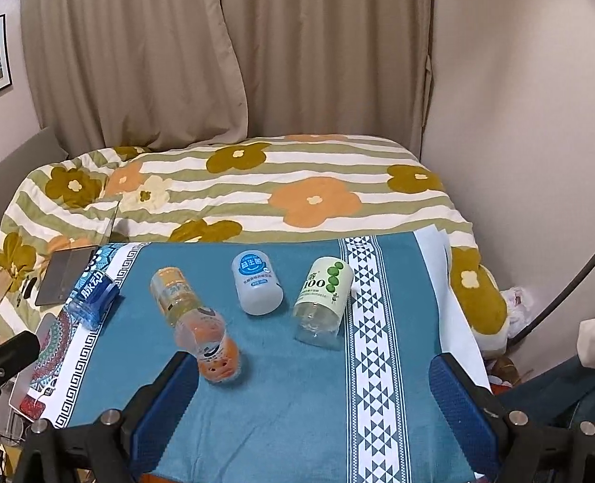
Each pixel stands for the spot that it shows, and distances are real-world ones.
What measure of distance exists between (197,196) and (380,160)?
2.418 ft

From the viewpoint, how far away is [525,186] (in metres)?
0.66

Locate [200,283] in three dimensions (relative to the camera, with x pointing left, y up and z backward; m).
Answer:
(0.159, -0.065, -0.452)

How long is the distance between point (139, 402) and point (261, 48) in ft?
4.93

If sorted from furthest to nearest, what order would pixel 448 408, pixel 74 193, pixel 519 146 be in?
pixel 74 193 → pixel 519 146 → pixel 448 408

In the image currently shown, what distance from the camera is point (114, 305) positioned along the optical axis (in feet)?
1.38

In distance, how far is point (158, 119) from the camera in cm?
136.1

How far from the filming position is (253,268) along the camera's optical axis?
0.39 metres

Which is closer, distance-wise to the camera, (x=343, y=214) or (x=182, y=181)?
(x=343, y=214)

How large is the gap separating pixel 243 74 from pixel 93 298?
4.077 ft

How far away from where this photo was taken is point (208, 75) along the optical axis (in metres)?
1.18

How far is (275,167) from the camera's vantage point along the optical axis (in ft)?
3.59

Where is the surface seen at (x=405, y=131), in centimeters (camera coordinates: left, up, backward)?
(-57.0, 61.0, -141.8)

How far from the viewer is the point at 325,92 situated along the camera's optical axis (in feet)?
4.34

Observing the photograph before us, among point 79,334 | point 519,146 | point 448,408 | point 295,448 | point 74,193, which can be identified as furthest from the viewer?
point 74,193

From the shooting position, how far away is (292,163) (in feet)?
3.63

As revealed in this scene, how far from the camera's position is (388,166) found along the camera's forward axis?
1100mm

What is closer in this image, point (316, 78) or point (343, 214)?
point (343, 214)

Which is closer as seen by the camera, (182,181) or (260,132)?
(182,181)

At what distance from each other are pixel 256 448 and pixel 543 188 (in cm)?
88.8

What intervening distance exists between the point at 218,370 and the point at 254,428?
0.259ft

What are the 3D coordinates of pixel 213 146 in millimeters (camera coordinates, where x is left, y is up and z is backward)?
(402, 465, -1306)

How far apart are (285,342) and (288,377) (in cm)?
5.1
